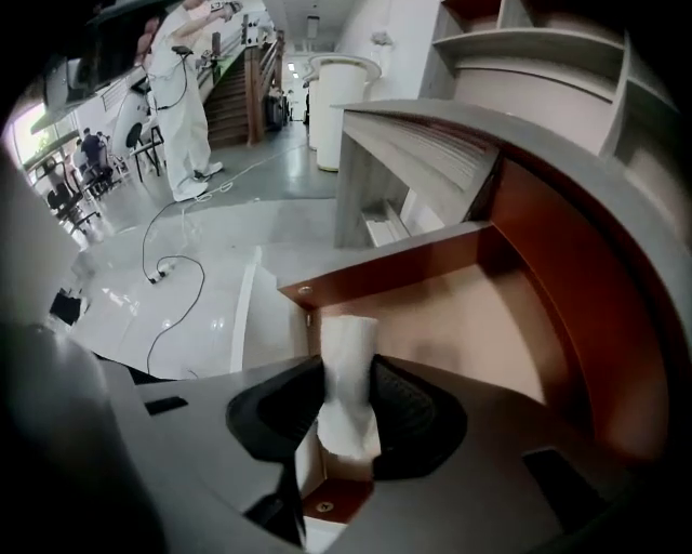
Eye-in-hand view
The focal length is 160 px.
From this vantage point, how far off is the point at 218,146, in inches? Roughly 59.1 in.
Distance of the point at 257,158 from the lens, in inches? Roughly 44.4 in.
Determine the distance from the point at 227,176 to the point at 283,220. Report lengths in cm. About 64.0 cm.
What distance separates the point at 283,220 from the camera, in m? 0.773 m, roughly.
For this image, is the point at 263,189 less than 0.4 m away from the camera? No.
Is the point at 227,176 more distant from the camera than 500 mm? Yes.
